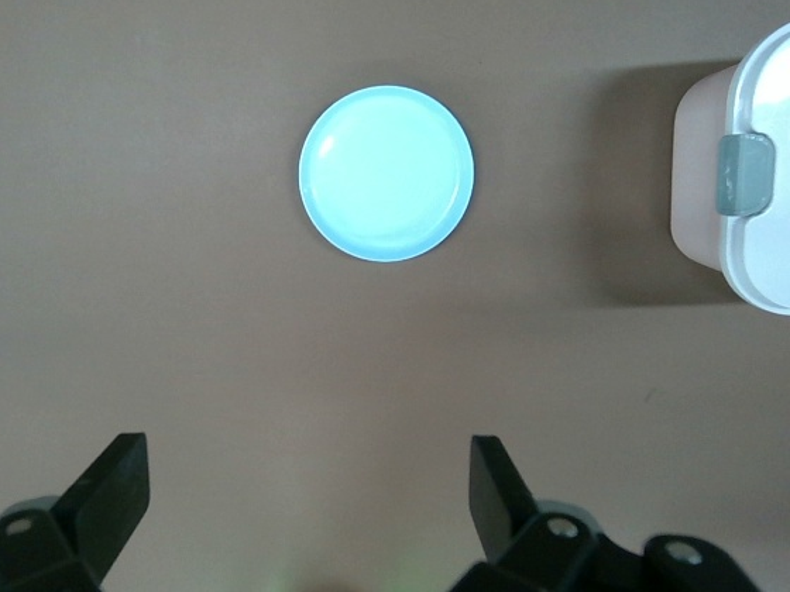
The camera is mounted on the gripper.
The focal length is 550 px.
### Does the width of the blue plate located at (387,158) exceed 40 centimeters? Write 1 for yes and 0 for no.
0

